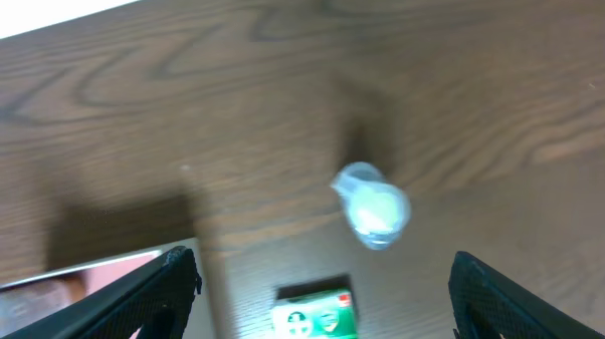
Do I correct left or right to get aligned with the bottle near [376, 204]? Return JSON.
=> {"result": "right"}
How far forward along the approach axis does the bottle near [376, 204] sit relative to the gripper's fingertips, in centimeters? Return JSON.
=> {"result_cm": 14.1}
